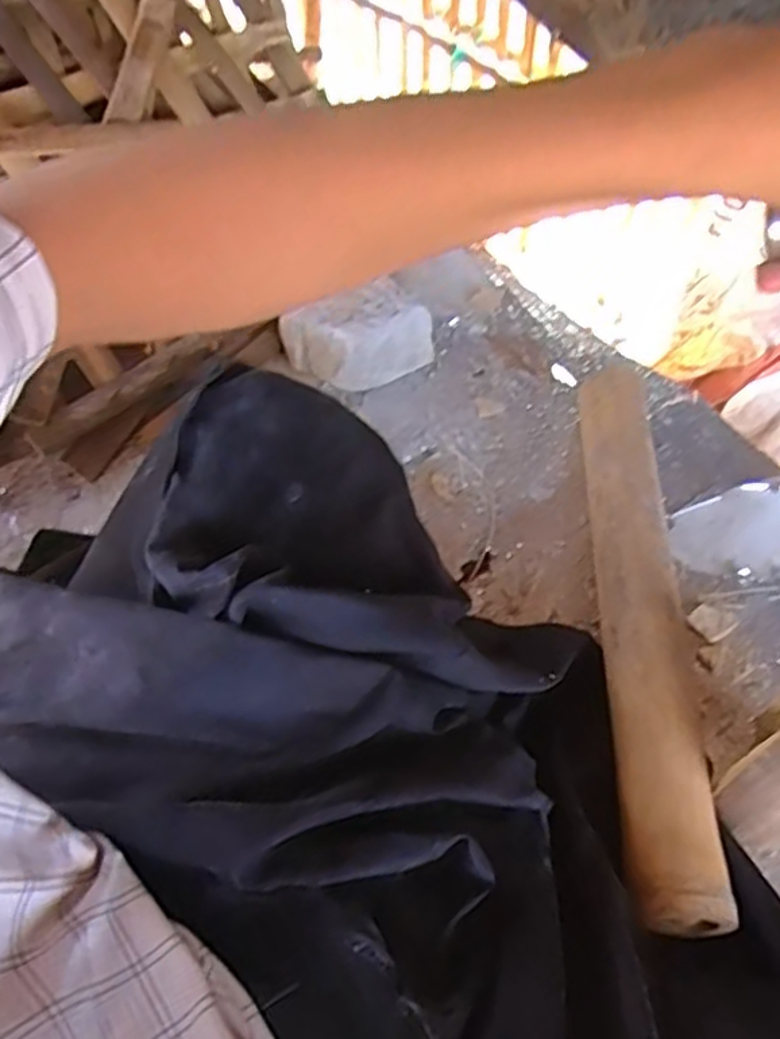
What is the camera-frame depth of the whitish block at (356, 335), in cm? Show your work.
Edges: (291, 365), (430, 314)
Physical size across the line of sight ≈ 16.4 cm
Apparent size = √((430 − 291)² + (365 − 314)²) = 148 px
Focal length ≈ 780 px
Distance = focal length × physical size ÷ apparent size = 780 × 16.4 ÷ 148 = 86.4 cm
